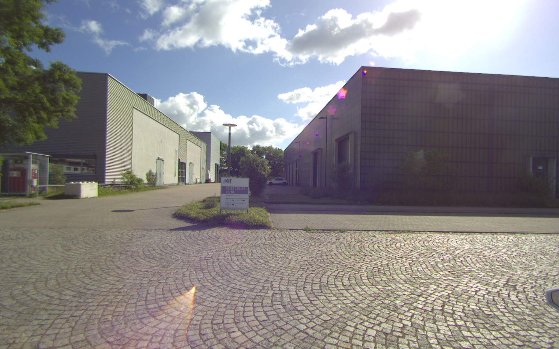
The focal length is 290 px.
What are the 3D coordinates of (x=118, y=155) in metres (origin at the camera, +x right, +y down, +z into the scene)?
(-13.83, -1.75, 24.22)

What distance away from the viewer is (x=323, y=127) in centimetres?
3607

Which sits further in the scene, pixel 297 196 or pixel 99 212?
pixel 297 196

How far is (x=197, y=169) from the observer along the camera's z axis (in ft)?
188

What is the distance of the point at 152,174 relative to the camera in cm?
2765

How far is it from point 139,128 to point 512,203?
101ft

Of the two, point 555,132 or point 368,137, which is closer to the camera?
point 368,137

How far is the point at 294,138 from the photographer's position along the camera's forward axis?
6357cm

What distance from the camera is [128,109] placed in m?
25.9

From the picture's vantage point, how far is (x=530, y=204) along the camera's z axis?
16.8m

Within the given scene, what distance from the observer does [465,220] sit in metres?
10.1

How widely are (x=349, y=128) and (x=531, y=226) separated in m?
16.8

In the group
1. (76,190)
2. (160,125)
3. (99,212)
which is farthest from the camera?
(160,125)

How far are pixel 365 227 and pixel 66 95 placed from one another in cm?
1305

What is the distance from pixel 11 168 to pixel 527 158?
36.5 metres

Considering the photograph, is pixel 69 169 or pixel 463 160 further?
pixel 463 160

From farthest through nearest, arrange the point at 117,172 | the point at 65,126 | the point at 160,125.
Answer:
the point at 160,125
the point at 117,172
the point at 65,126

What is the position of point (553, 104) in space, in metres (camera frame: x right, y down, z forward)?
(23.89, -6.12, 25.18)

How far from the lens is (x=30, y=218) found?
811 centimetres

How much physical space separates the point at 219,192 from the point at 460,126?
23.4 m

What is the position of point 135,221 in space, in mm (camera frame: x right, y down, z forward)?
(-4118, 1209, 8099)

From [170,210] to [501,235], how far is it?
1027cm

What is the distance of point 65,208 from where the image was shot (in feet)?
34.1
